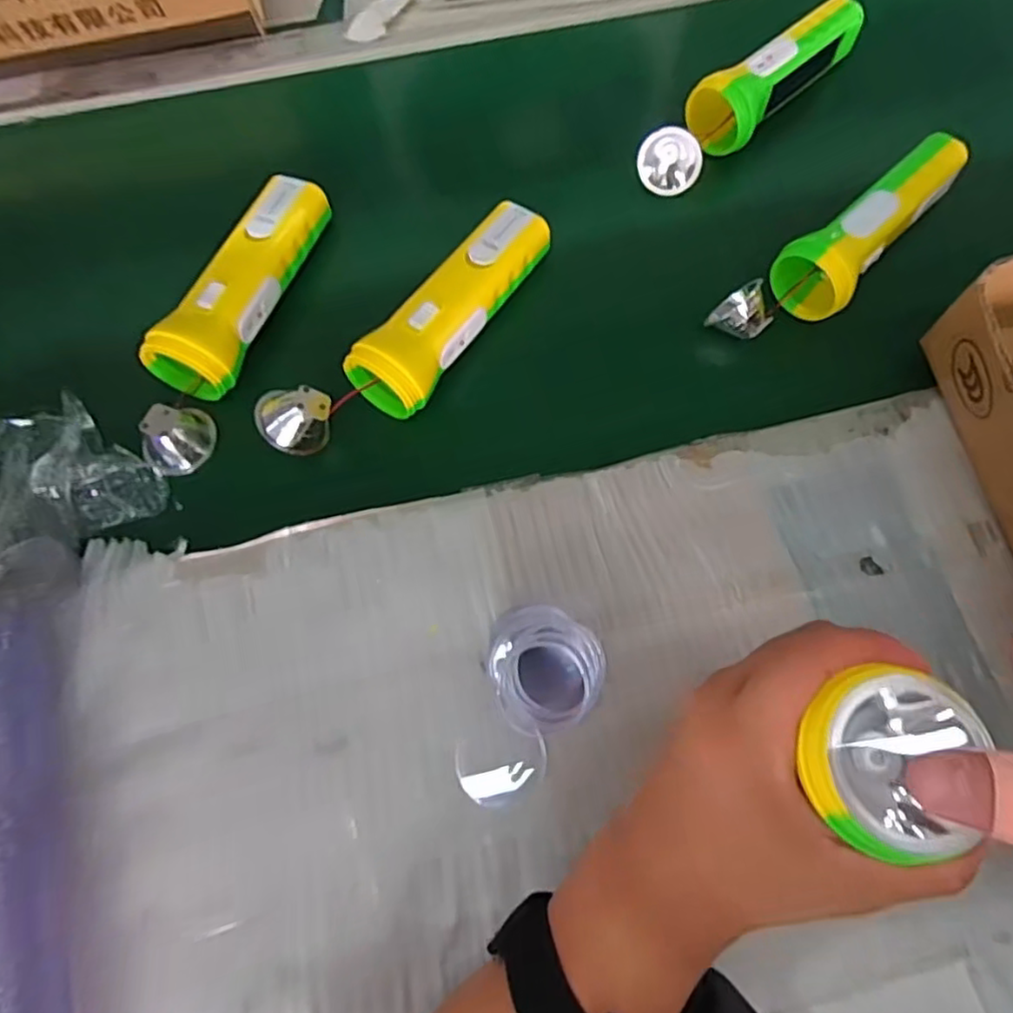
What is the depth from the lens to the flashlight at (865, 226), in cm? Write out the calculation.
Opposite edges: (776, 304), (968, 158)
Actual span across the line of sight ≈ 16.0 cm
Span in pixels = √((968 - 776)² + (304 - 158)²) = 241 px
Focal length ≈ 650 px
Distance = focal length × actual span / span in pixels = 650 × 16.0 / 241 = 43.2 cm
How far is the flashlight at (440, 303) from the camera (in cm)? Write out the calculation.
Opposite edges: (366, 399), (546, 220)
Actual span across the line of sight ≈ 16.1 cm
Span in pixels = √((546 - 366)² + (399 - 220)²) = 254 px
Distance = focal length × actual span / span in pixels = 650 × 16.1 / 254 = 41.2 cm
